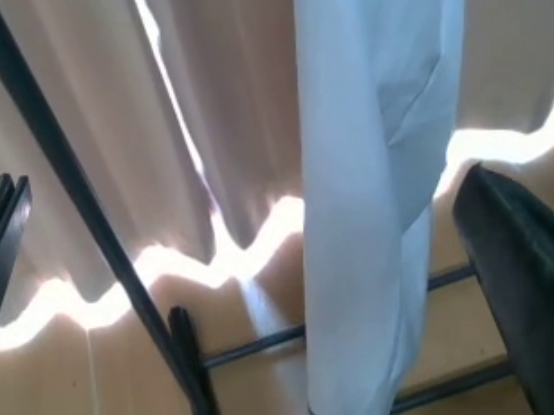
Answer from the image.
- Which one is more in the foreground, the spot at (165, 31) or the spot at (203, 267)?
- The spot at (165, 31)
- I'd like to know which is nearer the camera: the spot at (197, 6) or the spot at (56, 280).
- The spot at (197, 6)
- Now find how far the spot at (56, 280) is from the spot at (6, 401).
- 215 mm
